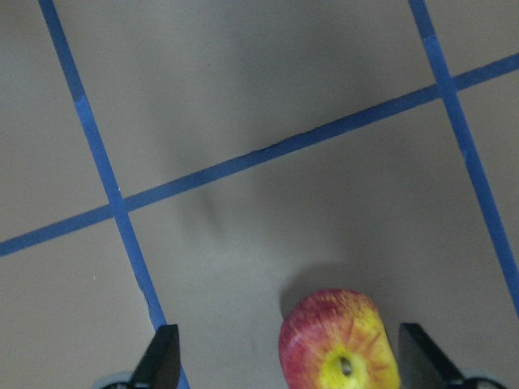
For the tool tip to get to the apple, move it 1.0 inches to the right, 0.9 inches down and 1.3 inches forward.
